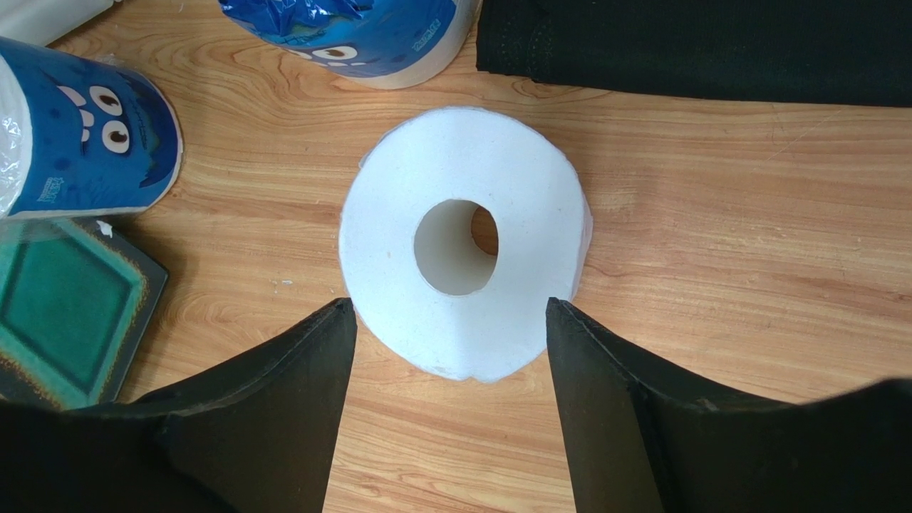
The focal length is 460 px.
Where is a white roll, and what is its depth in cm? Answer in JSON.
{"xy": [451, 301], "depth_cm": 19.2}
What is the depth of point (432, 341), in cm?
19.7
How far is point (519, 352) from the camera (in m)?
0.187
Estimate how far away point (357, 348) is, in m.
0.339
